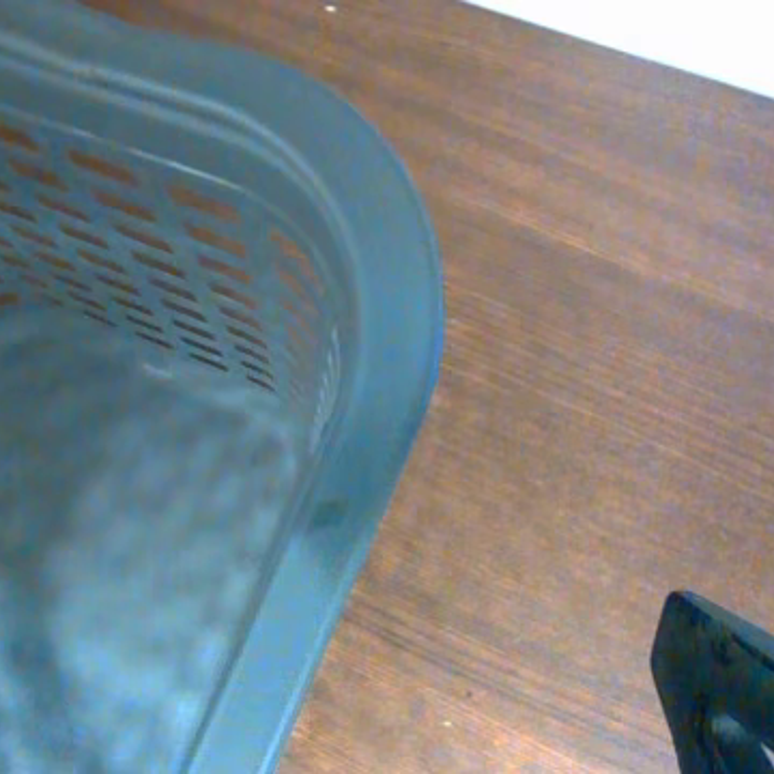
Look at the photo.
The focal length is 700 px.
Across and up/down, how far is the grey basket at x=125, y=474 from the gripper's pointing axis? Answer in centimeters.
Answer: 11.1 centimeters left; 15.2 centimeters down.
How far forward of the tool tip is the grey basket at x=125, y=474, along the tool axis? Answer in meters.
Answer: Around 0.273 meters.
